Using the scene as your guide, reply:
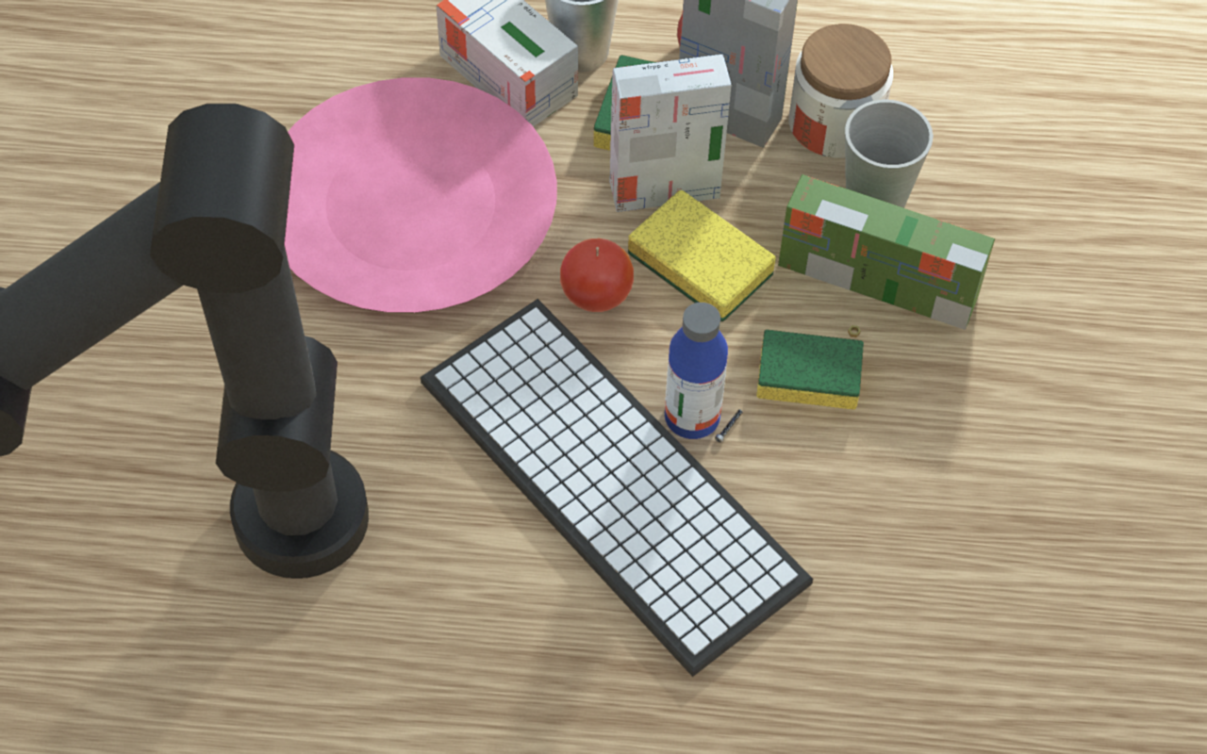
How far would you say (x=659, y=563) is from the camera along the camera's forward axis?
1.695 metres

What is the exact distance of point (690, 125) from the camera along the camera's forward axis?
5.970 feet

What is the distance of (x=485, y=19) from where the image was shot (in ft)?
6.350

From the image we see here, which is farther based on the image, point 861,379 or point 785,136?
point 785,136

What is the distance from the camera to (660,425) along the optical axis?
69.65 inches

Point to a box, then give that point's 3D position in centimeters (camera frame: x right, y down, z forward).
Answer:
[668,131], at (5.6, -21.5, 182.1)

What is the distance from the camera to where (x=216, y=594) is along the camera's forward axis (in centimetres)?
169.4

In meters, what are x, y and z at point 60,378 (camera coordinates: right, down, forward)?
(-0.470, 0.001, 1.803)

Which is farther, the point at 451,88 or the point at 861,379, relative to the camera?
the point at 451,88

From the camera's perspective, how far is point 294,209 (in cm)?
188.8

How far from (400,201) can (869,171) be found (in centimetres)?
42.7

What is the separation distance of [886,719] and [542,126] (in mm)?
660

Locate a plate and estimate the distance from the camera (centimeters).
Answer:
(415, 194), 191.0 centimeters

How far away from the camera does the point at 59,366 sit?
1402 mm

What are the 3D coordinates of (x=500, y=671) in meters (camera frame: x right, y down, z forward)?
(-0.082, 0.235, 1.660)

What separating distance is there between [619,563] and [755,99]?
1.544ft

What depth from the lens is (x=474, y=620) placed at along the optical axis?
5.525 feet

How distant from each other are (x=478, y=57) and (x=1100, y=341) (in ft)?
2.048

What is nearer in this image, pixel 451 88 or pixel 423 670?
pixel 423 670
